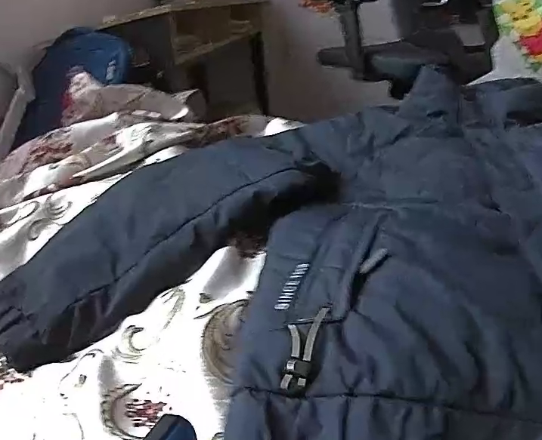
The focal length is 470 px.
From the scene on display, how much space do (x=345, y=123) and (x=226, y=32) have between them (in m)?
1.02

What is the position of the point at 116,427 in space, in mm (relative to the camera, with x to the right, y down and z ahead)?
(-102, 121, 257)

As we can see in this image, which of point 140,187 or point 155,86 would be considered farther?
point 155,86

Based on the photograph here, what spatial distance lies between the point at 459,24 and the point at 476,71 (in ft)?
0.49

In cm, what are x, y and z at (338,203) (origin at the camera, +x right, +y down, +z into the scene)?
(7.2, -1.8, 50.1)

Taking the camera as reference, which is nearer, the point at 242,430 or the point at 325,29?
the point at 242,430

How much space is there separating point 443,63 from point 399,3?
22.0cm

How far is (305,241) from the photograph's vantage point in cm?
36.4

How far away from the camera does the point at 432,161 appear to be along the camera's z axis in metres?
0.54

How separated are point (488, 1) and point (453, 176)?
42.17 inches

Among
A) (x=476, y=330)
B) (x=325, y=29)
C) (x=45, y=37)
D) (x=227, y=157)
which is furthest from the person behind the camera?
(x=325, y=29)

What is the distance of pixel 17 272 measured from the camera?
426mm

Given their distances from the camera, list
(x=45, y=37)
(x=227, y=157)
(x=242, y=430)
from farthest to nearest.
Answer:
(x=45, y=37)
(x=227, y=157)
(x=242, y=430)

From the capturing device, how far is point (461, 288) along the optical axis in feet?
0.85

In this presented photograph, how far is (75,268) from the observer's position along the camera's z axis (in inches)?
15.86

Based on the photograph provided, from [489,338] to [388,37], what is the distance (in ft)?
6.55

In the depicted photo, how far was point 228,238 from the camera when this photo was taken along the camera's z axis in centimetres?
43.3

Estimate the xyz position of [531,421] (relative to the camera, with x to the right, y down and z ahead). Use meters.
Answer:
(0.138, 0.108, 0.205)

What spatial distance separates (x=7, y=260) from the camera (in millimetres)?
449

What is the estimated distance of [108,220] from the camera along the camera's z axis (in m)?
0.45

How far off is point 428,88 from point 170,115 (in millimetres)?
480

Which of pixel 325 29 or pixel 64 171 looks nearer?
pixel 64 171

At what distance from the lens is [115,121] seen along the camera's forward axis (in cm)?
74.4
